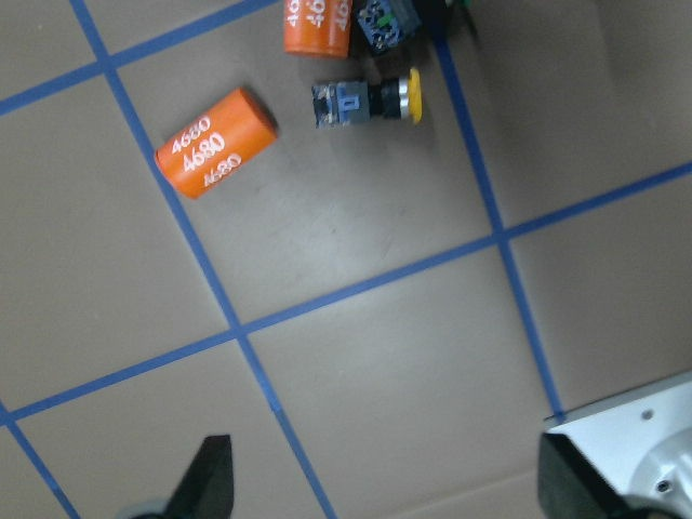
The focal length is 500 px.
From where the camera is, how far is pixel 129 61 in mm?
374

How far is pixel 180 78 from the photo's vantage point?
379 mm

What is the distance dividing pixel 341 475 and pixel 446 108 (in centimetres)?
35.2

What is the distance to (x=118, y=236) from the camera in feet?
1.35

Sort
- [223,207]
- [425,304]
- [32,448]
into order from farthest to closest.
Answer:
[32,448]
[425,304]
[223,207]

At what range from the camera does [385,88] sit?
1.156 feet

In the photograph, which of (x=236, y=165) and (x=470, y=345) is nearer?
(x=236, y=165)

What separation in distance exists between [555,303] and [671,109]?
0.18m

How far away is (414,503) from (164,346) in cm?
28.8

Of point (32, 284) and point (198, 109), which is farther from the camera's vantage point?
point (32, 284)

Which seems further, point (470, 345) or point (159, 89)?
point (470, 345)

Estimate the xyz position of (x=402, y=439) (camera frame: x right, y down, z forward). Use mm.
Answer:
(50, 172, 476)

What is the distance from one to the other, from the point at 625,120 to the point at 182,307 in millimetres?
396

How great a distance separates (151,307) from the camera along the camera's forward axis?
0.43 m

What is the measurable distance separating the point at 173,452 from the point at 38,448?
0.13 metres

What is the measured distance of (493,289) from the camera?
0.43 m

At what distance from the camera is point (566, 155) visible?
403 millimetres

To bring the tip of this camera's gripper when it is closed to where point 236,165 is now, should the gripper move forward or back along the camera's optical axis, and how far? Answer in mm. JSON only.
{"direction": "forward", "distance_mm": 205}

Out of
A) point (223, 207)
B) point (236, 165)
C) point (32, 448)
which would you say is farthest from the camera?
point (32, 448)

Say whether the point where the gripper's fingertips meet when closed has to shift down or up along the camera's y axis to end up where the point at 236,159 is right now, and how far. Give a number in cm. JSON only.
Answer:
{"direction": "up", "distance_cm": 13.0}

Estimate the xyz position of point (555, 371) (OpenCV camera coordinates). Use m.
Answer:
(0.188, 0.103, 0.459)

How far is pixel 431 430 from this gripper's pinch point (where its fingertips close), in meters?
0.34

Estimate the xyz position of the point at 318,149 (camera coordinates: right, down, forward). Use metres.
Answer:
(-0.026, -0.087, 0.397)

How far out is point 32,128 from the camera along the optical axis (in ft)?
1.27

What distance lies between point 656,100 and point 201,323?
416 millimetres

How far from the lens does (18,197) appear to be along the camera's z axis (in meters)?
0.40

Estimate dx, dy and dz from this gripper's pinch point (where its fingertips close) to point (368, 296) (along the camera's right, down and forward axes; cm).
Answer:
(0.3, -2.6, 27.3)
